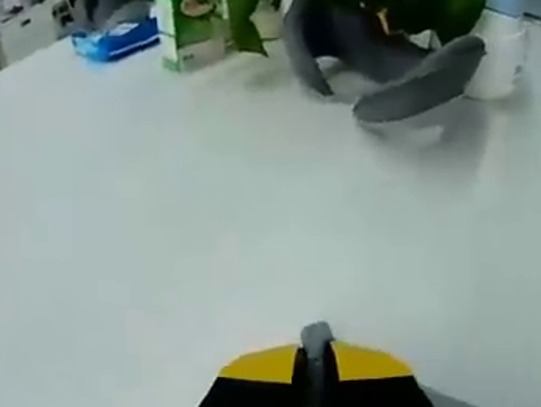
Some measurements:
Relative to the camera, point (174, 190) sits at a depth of 19.8 centimeters.
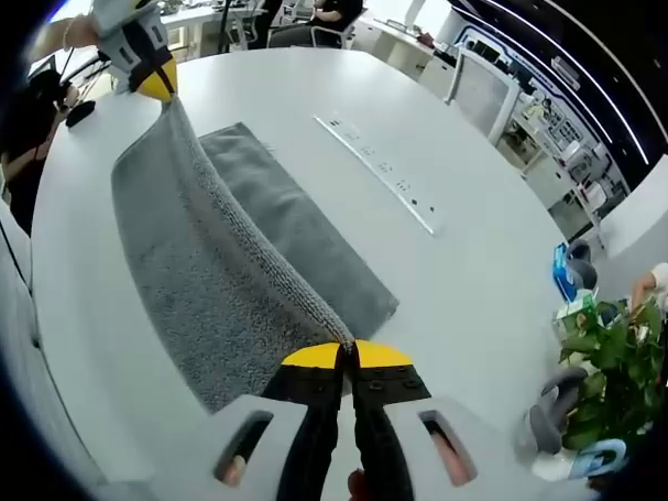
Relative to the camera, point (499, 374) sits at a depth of 23.0 centimeters.
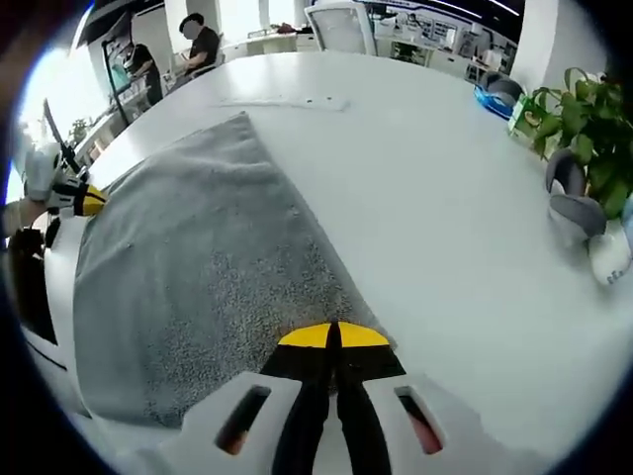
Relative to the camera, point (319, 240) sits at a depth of 15.3 centimeters.
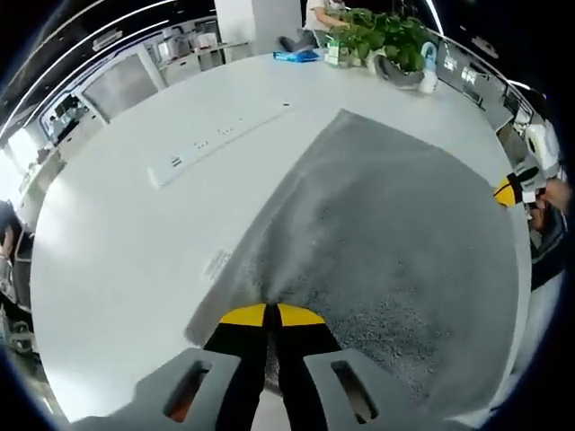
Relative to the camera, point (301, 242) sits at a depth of 13.9 centimeters.
